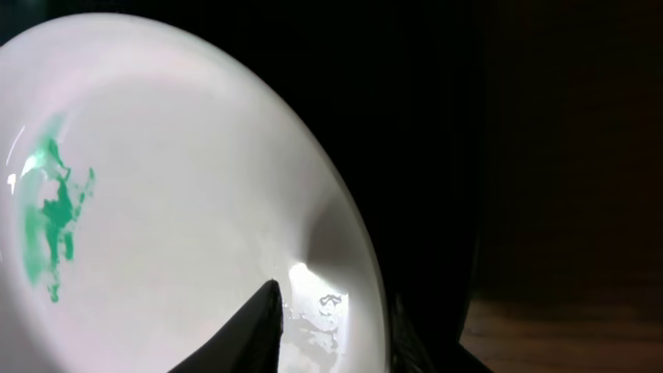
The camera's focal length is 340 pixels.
**For alignment with the white plate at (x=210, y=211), is a rightward move of the end effector required? (Y/N)**
N

**how much further does the gripper need to advance to be level with the white plate
A rough figure will do.**
33 mm

